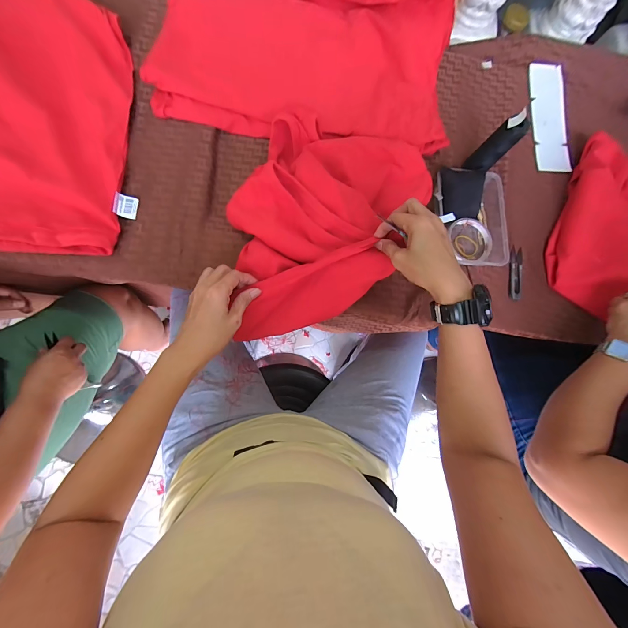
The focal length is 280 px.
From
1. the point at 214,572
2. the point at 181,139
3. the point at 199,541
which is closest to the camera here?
the point at 214,572

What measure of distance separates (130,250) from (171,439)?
1.052 feet

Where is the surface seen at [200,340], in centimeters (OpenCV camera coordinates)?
(-13.7, 3.2, 33.8)

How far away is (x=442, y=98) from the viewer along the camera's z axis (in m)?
0.548

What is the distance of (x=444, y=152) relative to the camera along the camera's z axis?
0.532 metres

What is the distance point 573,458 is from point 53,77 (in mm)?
956

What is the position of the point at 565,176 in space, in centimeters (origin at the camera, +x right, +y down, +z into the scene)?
(49.3, -27.0, 55.1)

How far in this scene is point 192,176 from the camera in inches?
17.78

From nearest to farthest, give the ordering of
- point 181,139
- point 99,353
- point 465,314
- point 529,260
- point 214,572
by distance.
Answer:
1. point 214,572
2. point 465,314
3. point 181,139
4. point 529,260
5. point 99,353

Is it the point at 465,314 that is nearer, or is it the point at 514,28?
the point at 465,314

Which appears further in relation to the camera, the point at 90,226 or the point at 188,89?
the point at 188,89

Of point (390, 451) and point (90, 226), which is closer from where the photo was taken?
point (90, 226)

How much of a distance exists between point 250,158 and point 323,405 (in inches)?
18.73

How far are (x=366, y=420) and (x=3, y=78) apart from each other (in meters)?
0.793

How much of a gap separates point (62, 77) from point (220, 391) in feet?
1.845

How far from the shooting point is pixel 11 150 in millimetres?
412

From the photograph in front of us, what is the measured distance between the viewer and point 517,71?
0.576 metres

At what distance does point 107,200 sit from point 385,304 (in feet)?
1.499

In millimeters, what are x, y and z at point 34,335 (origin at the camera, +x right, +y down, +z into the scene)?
(-517, 40, 519)

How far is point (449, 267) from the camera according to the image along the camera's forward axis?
33.0 centimetres

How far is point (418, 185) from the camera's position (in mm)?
479

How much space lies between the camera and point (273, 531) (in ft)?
0.806

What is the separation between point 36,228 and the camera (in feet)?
1.334
